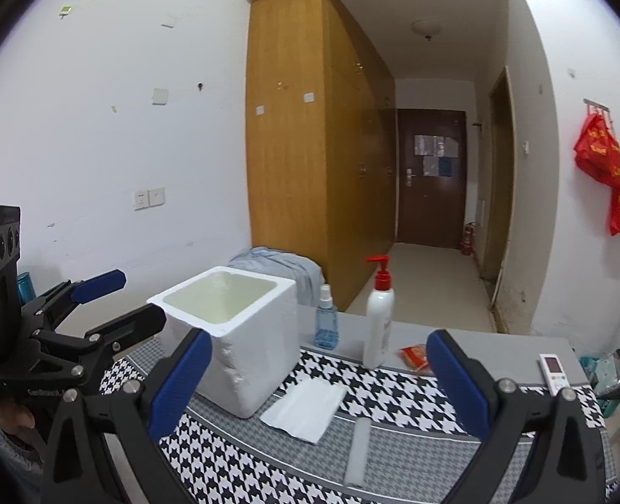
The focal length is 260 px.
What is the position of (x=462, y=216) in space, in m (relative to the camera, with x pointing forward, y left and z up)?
(3.255, -2.184, 0.527)

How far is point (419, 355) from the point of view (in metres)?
0.40

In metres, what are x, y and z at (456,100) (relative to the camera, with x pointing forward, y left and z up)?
(2.792, -2.070, 2.177)

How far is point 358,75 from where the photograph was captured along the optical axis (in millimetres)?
1754

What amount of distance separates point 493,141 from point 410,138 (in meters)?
1.50

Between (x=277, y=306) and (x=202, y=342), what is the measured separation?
0.863 feet

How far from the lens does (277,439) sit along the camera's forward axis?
0.28m

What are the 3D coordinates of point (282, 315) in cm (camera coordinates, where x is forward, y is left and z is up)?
(37.5, 4.1, -9.3)

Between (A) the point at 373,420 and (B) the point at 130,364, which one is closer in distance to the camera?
(A) the point at 373,420

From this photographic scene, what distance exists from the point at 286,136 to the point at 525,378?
159.3 cm

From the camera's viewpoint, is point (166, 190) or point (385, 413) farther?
point (166, 190)

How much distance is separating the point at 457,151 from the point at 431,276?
190.0 centimetres

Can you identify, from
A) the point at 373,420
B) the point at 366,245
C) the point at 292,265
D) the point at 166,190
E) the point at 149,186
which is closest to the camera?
the point at 373,420

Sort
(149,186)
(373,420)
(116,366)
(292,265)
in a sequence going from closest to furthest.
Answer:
1. (373,420)
2. (116,366)
3. (149,186)
4. (292,265)

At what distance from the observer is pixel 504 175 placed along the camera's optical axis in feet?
6.46

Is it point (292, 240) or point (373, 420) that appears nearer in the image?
point (373, 420)

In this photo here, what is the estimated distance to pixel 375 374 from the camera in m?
0.40

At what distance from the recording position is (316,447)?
26.8 centimetres

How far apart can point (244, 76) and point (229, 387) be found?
184.1 centimetres

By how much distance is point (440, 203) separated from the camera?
3.36m

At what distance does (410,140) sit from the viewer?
3304 mm

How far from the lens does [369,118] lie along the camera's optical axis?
2.12 metres

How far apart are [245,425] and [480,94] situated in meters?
3.76
